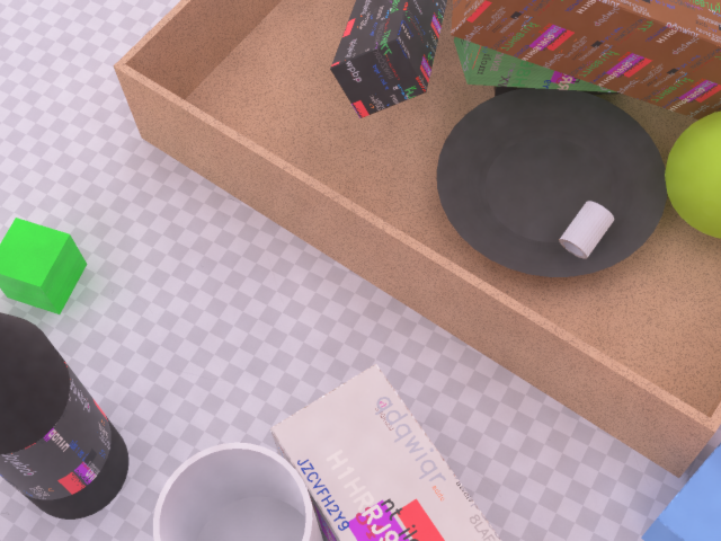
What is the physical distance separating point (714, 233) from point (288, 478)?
289mm

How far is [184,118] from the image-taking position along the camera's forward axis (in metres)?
0.614

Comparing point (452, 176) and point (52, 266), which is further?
point (452, 176)

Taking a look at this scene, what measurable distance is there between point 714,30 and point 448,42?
8.07 inches

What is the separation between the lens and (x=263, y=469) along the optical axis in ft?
1.688

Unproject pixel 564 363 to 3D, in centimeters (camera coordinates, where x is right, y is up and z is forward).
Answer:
(10.8, -4.9, 54.2)

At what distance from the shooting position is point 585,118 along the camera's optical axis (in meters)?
0.660

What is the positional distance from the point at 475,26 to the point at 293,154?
6.67 inches

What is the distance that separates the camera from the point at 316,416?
20.18 inches

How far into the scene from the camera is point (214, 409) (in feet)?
1.942

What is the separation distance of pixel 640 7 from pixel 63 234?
35.1 centimetres

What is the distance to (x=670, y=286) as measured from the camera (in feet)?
2.013

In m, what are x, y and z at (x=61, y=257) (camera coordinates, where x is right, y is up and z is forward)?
(-0.179, 0.008, 0.607)

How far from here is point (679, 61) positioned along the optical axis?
0.567 metres

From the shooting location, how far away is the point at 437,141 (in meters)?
0.671

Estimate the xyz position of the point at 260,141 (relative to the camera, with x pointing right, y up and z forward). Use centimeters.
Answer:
(-6.6, 8.6, 67.7)

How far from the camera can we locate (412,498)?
491 mm

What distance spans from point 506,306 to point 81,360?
258 millimetres

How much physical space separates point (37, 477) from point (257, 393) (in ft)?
0.467

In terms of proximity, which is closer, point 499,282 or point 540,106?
point 499,282
